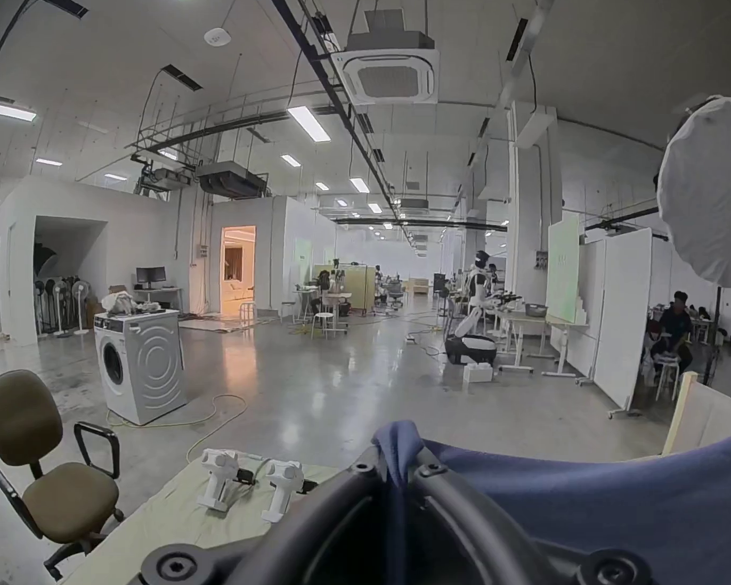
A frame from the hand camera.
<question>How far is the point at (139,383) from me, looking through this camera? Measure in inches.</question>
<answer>71.7</answer>
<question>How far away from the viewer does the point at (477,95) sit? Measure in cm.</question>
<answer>512.9</answer>
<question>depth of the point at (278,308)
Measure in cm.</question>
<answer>691.9</answer>
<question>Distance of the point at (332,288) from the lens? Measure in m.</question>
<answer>6.556</answer>
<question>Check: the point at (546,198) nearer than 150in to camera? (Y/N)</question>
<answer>N.</answer>
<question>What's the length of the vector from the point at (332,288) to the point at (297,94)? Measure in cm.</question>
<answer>393.1</answer>
